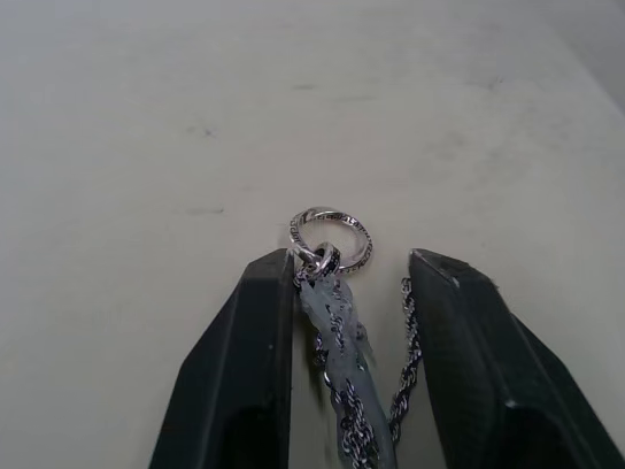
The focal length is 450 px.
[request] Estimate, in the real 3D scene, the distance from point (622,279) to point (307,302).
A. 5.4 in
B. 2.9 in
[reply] B.
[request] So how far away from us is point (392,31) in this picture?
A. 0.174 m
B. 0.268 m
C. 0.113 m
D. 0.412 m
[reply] A.
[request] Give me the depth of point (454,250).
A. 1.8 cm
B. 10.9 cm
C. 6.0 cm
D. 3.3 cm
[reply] B.
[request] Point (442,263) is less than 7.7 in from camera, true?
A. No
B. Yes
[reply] B.
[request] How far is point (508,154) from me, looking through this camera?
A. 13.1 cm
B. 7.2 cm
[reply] A.
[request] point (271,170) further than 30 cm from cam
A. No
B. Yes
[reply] A.
